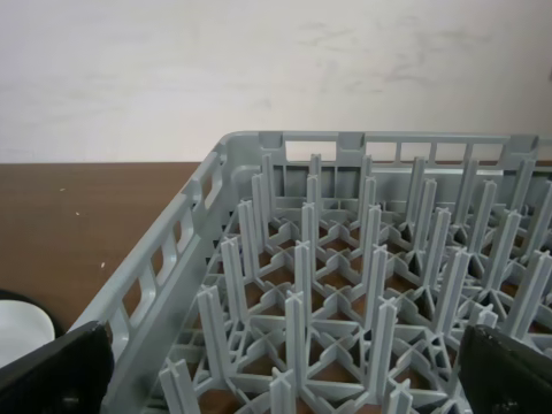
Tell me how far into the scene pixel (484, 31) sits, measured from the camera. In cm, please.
50.8 cm

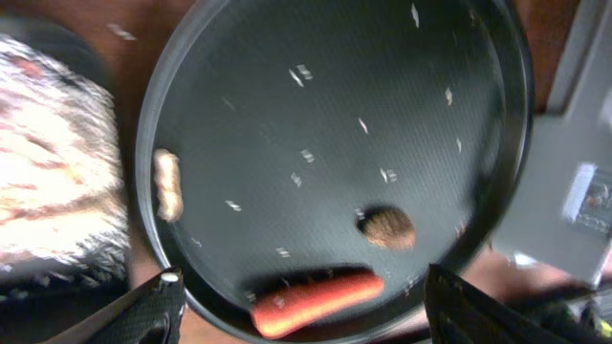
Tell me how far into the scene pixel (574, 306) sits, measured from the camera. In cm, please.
46.3 cm

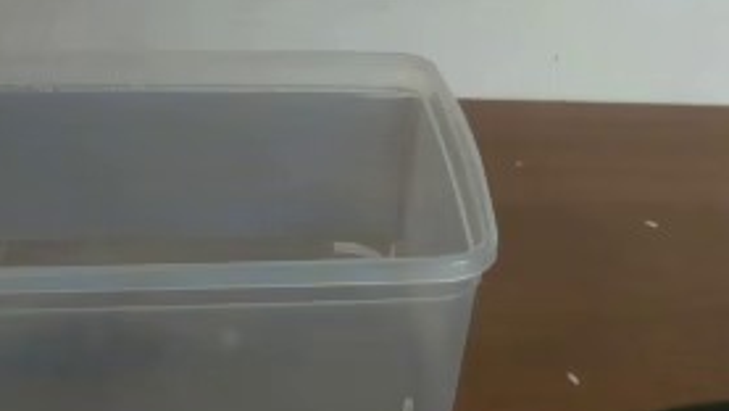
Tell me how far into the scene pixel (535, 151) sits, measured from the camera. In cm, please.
55.4 cm

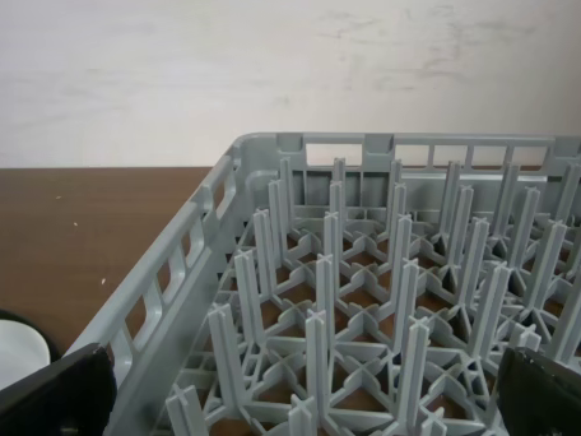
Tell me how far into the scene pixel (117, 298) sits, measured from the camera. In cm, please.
22.8 cm

